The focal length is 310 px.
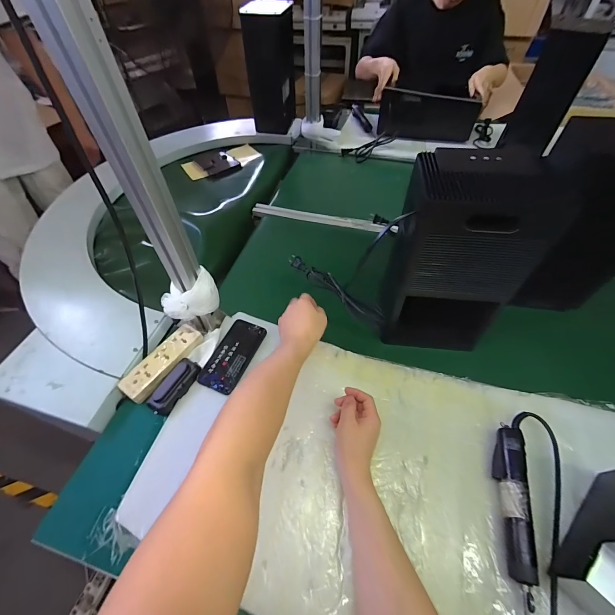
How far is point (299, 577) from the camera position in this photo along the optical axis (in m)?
0.43

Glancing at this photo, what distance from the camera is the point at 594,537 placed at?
15.34 inches

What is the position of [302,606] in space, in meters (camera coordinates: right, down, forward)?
(-0.006, 0.392, 0.406)

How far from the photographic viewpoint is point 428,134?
1282 mm

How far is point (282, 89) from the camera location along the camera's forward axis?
1.17m

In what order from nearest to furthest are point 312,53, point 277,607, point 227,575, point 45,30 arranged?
point 227,575 → point 45,30 → point 277,607 → point 312,53

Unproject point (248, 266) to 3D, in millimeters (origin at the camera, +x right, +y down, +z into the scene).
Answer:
(-152, -107, 798)

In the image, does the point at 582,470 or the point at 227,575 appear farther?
the point at 582,470

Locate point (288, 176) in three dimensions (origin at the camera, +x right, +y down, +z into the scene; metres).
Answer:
(-0.076, -0.524, 1.229)

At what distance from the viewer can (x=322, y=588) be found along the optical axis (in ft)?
1.37

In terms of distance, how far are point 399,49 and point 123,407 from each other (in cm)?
171.3

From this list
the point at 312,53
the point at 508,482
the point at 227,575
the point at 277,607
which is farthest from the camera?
the point at 312,53

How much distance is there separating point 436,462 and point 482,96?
134.1cm

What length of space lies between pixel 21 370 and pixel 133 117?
54.4 centimetres

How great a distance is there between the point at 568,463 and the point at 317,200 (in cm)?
106.9

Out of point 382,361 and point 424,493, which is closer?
point 424,493

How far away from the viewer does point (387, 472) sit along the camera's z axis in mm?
500

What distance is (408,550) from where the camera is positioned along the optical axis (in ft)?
1.45

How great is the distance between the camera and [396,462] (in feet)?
1.67

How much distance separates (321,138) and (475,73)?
664 mm

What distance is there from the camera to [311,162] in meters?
1.24

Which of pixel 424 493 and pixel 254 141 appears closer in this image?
pixel 424 493

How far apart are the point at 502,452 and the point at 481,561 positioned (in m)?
0.15
